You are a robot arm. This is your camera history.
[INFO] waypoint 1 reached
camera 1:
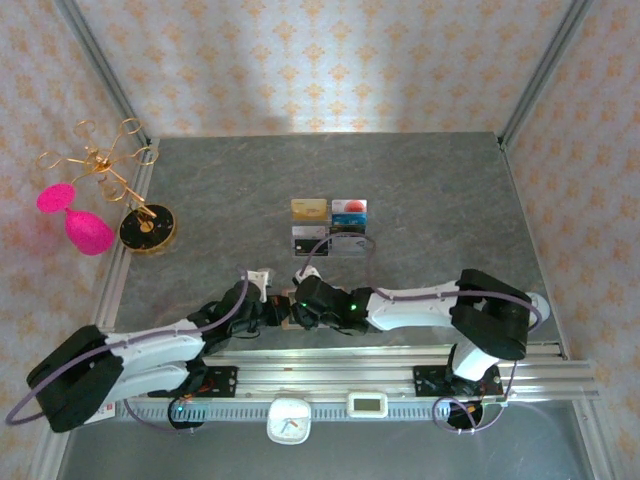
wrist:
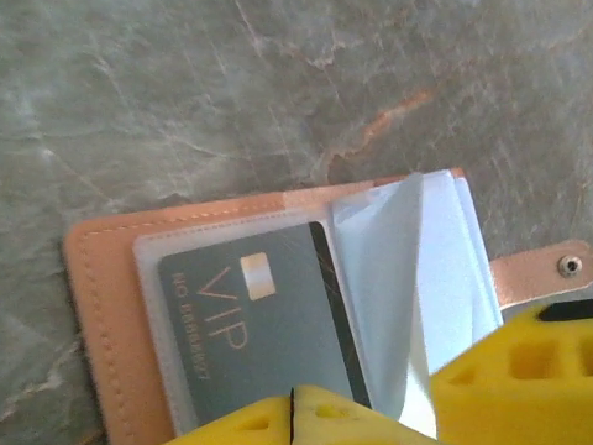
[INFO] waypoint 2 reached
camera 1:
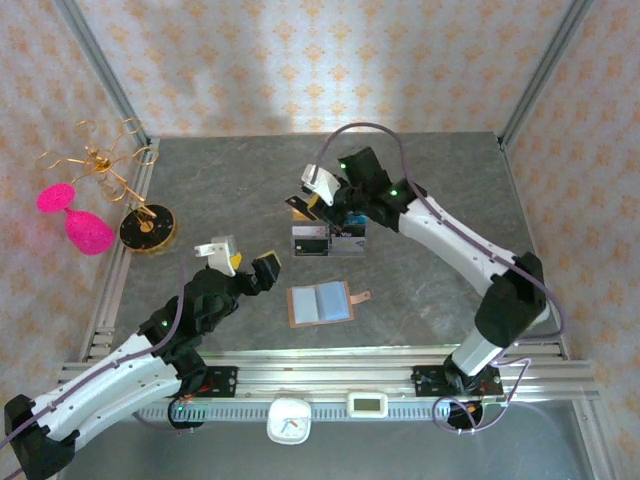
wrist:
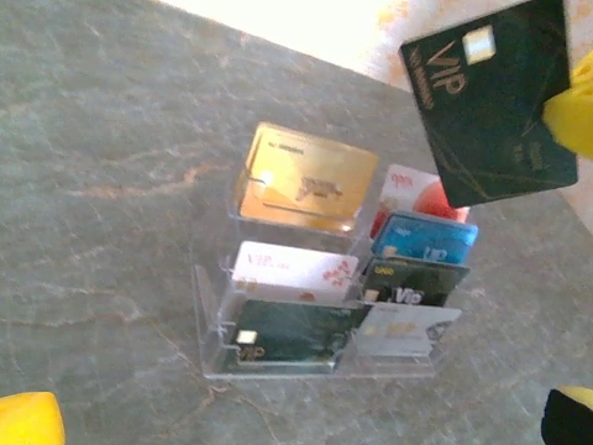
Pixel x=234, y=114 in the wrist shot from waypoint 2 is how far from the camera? 49 cm.
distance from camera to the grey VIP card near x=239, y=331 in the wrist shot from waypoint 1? 12 cm.
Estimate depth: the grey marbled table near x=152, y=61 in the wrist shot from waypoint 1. 12 cm.
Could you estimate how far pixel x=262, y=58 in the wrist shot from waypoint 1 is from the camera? 15 cm.
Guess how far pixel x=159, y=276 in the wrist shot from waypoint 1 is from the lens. 11 cm.
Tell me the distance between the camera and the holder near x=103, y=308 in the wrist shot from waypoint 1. 10 cm.
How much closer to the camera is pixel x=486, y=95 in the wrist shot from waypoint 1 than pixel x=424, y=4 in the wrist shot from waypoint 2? 42 cm.
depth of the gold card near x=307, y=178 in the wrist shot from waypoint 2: 31 cm.
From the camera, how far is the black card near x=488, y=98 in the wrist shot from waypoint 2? 18 cm.
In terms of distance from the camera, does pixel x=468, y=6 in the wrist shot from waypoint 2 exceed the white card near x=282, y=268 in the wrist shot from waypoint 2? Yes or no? Yes.
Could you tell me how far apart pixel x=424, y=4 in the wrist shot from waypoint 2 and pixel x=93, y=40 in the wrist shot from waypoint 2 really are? 43 cm.
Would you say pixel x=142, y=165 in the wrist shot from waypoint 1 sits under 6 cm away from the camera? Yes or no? No.
